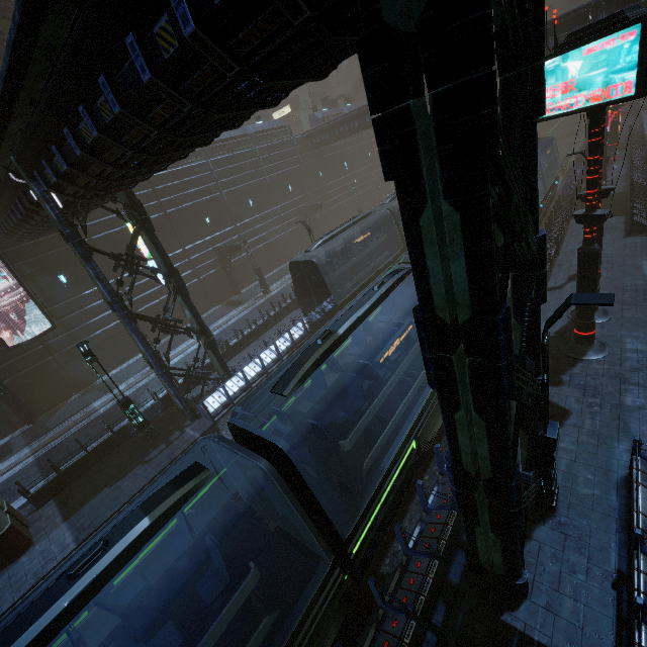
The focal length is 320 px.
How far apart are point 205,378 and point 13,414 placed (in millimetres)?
15292

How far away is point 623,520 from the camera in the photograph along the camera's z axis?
7.19 meters

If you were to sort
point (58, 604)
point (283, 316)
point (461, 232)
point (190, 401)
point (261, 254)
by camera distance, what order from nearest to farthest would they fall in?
point (461, 232)
point (58, 604)
point (190, 401)
point (283, 316)
point (261, 254)

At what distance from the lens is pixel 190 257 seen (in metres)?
28.8

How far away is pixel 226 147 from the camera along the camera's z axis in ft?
102

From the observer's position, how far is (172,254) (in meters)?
27.4

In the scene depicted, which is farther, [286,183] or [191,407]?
[286,183]

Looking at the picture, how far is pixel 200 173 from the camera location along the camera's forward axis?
28984mm

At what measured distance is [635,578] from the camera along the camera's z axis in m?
5.81

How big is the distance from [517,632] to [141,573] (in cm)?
722

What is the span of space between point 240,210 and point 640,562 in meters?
33.8

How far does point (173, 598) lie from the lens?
570cm

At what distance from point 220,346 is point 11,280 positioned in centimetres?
1358

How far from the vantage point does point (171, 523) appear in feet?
39.1

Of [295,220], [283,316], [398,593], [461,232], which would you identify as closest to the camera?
[461,232]

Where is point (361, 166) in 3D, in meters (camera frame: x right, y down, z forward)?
(5.50, -22.82, 46.97)

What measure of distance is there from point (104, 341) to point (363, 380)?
2305cm

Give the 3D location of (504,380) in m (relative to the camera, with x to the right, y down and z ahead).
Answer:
(2.29, 0.72, 4.08)

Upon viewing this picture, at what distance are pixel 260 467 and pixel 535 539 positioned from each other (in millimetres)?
6637

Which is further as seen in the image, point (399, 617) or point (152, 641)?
point (399, 617)

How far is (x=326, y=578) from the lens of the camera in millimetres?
6336

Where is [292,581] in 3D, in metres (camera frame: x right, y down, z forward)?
(-0.66, 5.53, 6.92)
